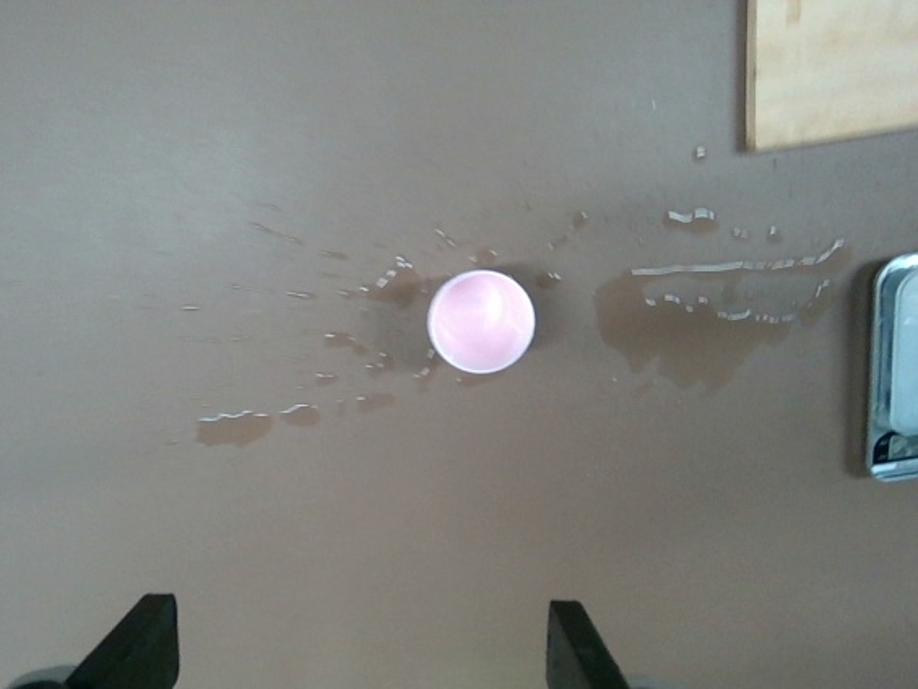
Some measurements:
<question>What advance is still needed to bring the fingertips level with the pink cup at pixel <483, 316>? In mm, please.</question>
<answer>Approx. 329 millimetres.</answer>
<question>Where is the pink cup at pixel <483, 316> left-right relative to the gripper fingers, and how far? In mm, please.</question>
<answer>71 millimetres right.</answer>
